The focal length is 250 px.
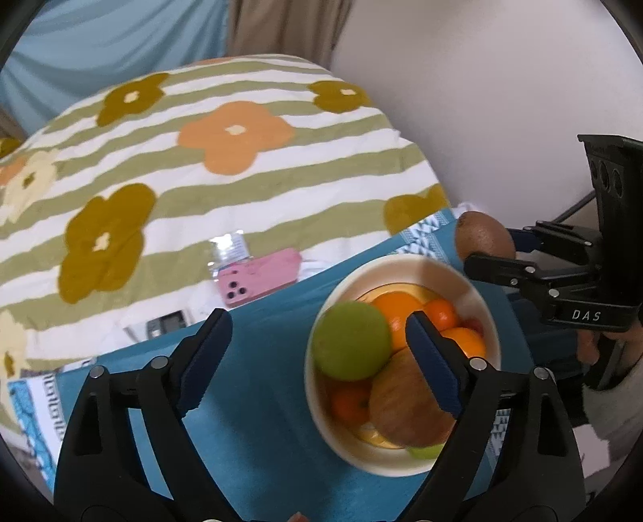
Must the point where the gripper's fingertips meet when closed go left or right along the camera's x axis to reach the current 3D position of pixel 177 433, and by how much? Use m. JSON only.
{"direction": "left", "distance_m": 0.036}

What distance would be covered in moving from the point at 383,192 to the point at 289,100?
0.408 metres

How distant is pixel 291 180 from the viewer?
519 mm

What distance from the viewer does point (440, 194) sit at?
0.557 m

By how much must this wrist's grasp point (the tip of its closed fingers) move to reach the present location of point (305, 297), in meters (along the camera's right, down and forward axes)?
(-0.013, 0.012, 0.091)

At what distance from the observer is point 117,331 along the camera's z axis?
0.278 meters

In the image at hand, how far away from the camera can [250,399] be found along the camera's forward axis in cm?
16.3

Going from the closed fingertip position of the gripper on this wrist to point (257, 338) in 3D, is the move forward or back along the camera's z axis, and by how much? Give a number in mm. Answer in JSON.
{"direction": "forward", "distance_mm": 60}

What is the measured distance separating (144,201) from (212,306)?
0.266 m

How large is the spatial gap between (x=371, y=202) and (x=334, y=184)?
0.295 ft

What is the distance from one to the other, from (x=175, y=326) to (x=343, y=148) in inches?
21.11

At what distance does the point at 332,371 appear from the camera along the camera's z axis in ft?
0.440

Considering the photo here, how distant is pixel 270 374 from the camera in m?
0.177

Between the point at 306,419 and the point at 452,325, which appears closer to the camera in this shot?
the point at 306,419

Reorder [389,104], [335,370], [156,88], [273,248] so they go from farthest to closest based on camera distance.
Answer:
1. [389,104]
2. [156,88]
3. [273,248]
4. [335,370]

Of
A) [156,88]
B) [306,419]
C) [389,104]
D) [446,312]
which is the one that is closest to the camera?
[306,419]

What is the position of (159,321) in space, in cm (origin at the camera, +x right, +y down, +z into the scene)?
(-25.1, 11.9, 31.6)

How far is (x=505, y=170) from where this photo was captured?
0.564 m

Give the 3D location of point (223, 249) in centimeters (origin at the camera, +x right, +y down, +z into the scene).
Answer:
(-16.9, 0.6, 40.9)

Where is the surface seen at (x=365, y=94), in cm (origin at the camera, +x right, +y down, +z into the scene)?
(15.7, -52.7, 74.1)

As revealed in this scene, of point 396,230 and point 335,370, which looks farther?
point 396,230

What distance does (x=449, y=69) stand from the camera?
0.567 m

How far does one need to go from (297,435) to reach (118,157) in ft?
2.196

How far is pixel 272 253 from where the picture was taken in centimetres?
42.6

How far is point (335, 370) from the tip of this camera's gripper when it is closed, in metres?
0.040

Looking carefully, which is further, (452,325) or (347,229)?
(347,229)

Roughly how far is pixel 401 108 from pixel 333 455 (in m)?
1.016
